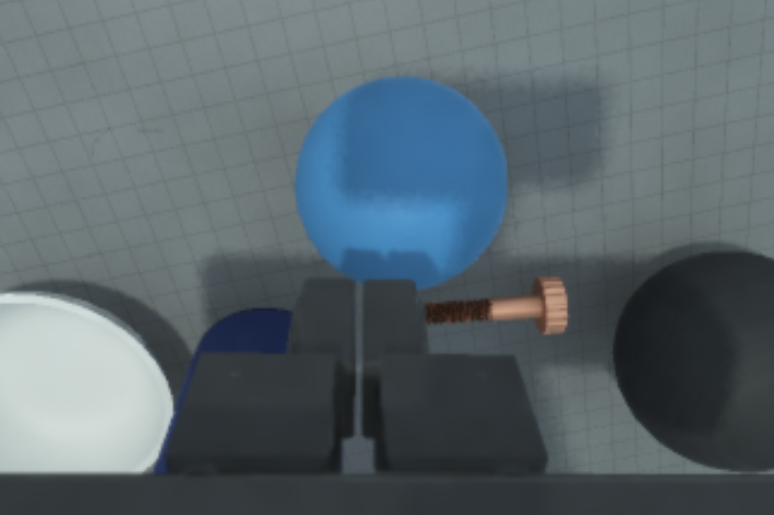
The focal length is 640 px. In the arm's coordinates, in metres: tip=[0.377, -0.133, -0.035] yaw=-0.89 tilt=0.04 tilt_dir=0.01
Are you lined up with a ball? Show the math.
Ball: pixel (402, 181)
Spot straight below the gripper: (356, 237)
Error right in the picture ~ 0.011 m
Error up in the picture ~ 0.015 m
Picture right, in the arm's axes = (cos(yaw), sin(yaw)) = (cos(-0.89), sin(-0.89)) = (0.629, -0.777)
Picture up, in the arm's axes = (-sin(yaw), cos(yaw)) = (0.777, 0.629)
Move = error right * picture right + error up * picture up = 0.011 * (0.629, -0.777) + 0.015 * (0.777, 0.629) = (0.019, 0.001) m
New position = tip + move = (0.377, -0.133) + (0.019, 0.001) = (0.396, -0.132) m
Length of the move = sqrt(0.019**2 + 0.001**2) = 0.019 m
Lined up (within 0.02 m)? 0.019 < 0.02, so yes
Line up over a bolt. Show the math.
Bolt: pixel (537, 306)
Spot straight below the gripper: (356, 237)
Error right in the picture ~ 0.060 m
Error up in the picture ~ -0.045 m
Picture right, in the arm's axes = (cos(yaw), sin(yaw)) = (cos(-0.89), sin(-0.89)) = (0.629, -0.777)
Picture up, in the arm's axes = (-sin(yaw), cos(yaw)) = (0.777, 0.629)
Move = error right * picture right + error up * picture up = 0.060 * (0.629, -0.777) + (-0.045) * (0.777, 0.629) = (0.003, -0.075) m
New position = tip + move = (0.377, -0.133) + (0.003, -0.075) = (0.380, -0.208) m
Length of the move = sqrt(0.003**2 + (-0.075)**2) = 0.075 m
Lined up before moving (within 0.02 m)? 0.075 >= 0.02, so no
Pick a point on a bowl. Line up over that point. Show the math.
Bowl: pixel (39, 386)
Spot straight below the gripper: (356, 237)
Error right in the picture ~ -0.112 m
Error up in the picture ~ -0.082 m
Picture right, in the arm's axes = (cos(yaw), sin(yaw)) = (cos(-0.89), sin(-0.89)) = (0.629, -0.777)
Picture up, in the arm's axes = (-sin(yaw), cos(yaw)) = (0.777, 0.629)
Move = error right * picture right + error up * picture up = -0.112 * (0.629, -0.777) + (-0.082) * (0.777, 0.629) = (-0.134, 0.035) m
New position = tip + move = (0.377, -0.133) + (-0.134, 0.035) = (0.243, -0.098) m
Length of the move = sqrt((-0.134)**2 + 0.035**2) = 0.138 m
Lined up before moving (within 0.02 m)? 0.138 >= 0.02, so no
